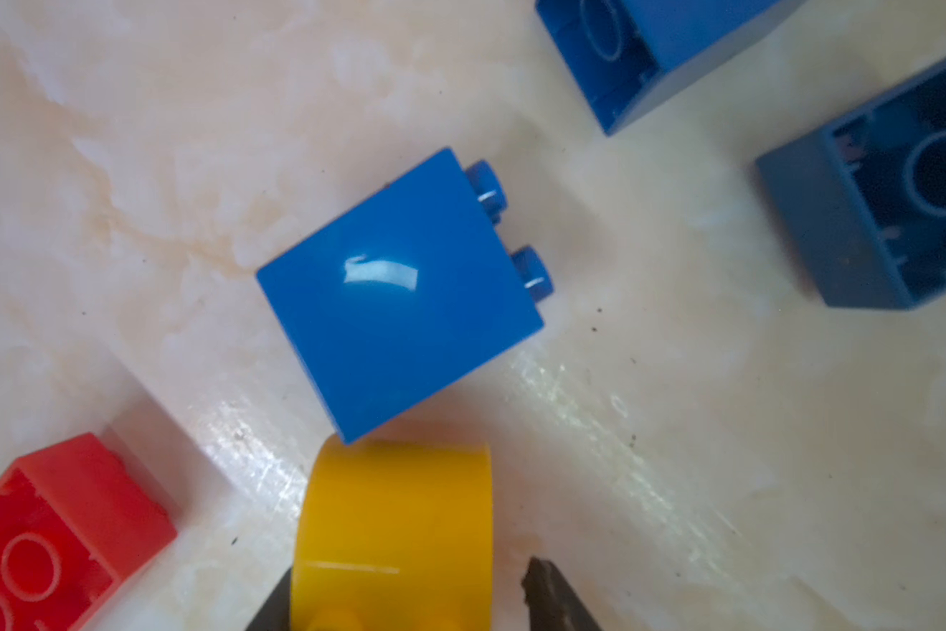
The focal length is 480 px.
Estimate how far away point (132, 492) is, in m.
0.113
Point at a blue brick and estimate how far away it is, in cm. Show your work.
Location: (397, 292)
Edge pixels: (298, 356), (497, 236)
Size in the image = sqrt((497 - 298)^2 + (356 - 236)^2) = 232 px
Actual size: about 3.8 cm
Distance from the camera = focal length * actual size / size in the image = 480 * 3.8 / 232 = 7.9 cm
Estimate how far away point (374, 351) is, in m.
0.081
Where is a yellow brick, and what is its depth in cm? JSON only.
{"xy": [394, 500], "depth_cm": 7.9}
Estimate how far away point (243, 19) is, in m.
0.113
